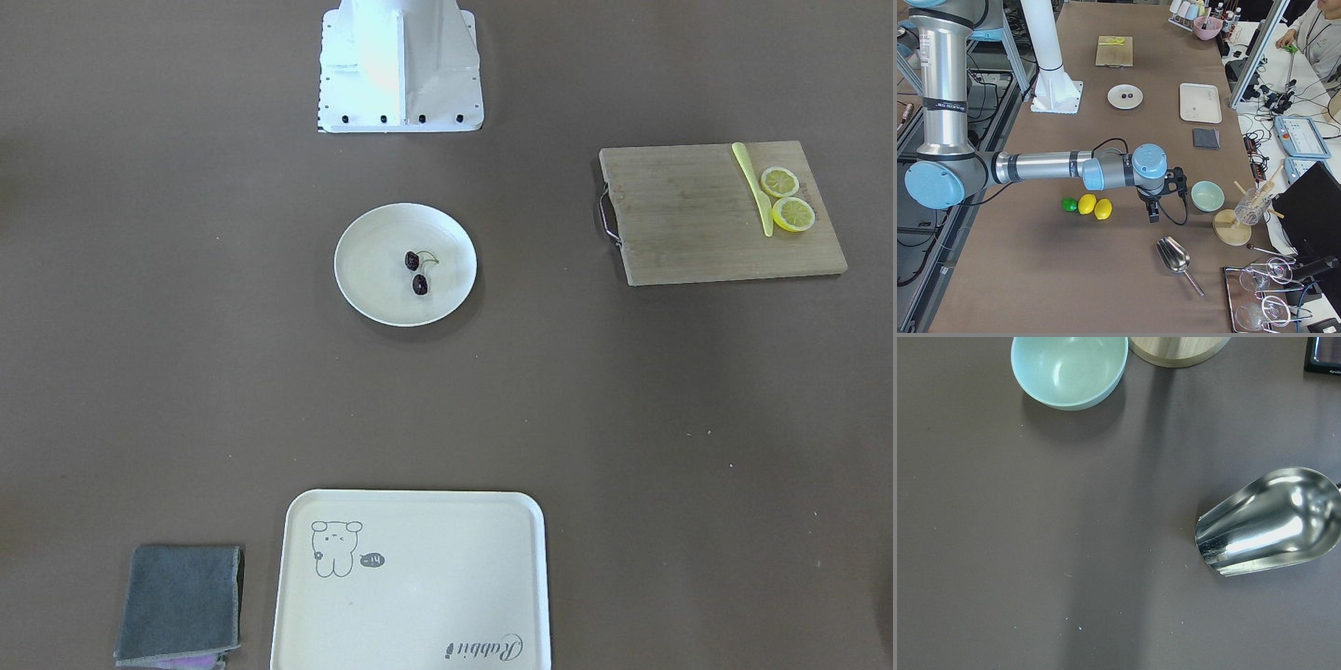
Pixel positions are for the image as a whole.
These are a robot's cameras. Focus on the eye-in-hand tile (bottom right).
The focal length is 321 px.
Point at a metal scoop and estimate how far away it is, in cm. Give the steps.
Pixel: (1268, 520)
Edges: (1261, 478), (1278, 567)
Apparent span = √((1278 - 1261)² + (567 - 478)²) = 91 px
True span ≈ 9.7 cm
Distance from the camera = focal length · true span / apparent span = 321 · 9.7 / 91 = 34.2 cm
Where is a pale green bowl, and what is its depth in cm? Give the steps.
Pixel: (1069, 368)
Edges: (1014, 373), (1122, 373)
Apparent span = 1122 - 1014 = 108 px
True span ≈ 12.5 cm
Distance from the camera = focal length · true span / apparent span = 321 · 12.5 / 108 = 37.2 cm
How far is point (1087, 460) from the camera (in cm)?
40.0
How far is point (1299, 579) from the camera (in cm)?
35.3
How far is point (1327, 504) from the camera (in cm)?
32.1
